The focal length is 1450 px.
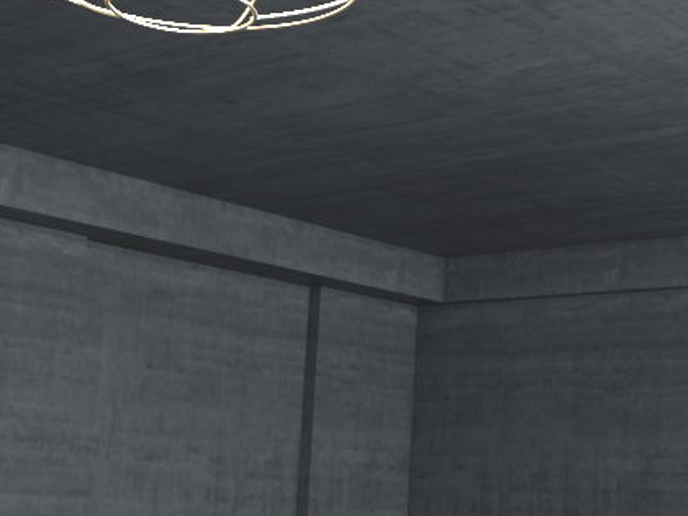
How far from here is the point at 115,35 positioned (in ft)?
31.1

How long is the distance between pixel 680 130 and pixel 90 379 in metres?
6.22

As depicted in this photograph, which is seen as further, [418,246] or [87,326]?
[418,246]

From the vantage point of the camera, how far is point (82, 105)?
11.3 meters

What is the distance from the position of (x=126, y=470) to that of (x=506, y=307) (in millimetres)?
4721

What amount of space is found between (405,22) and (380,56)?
2.34ft

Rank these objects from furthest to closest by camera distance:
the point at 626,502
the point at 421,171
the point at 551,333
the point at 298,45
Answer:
the point at 551,333 → the point at 626,502 → the point at 421,171 → the point at 298,45

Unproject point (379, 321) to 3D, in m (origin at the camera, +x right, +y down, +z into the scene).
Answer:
(0.41, 0.74, 16.74)

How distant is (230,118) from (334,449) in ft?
18.8

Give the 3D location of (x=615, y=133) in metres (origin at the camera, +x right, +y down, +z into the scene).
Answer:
(2.07, -0.95, 10.99)

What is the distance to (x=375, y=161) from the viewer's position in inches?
488

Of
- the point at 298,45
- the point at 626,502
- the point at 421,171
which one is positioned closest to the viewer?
the point at 298,45

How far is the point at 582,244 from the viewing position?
15.5 meters

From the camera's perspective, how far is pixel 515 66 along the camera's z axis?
375 inches

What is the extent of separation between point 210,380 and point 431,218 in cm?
282

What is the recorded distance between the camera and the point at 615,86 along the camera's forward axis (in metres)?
9.79

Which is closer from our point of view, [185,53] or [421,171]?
[185,53]

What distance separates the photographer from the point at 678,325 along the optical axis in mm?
14764

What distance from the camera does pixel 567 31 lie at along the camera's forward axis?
878cm

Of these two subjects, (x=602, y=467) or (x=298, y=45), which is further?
(x=602, y=467)

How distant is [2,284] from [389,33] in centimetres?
549

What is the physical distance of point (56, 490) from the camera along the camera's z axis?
13.4 m

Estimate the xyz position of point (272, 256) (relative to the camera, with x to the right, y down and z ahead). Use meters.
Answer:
(-0.71, -0.01, 14.86)
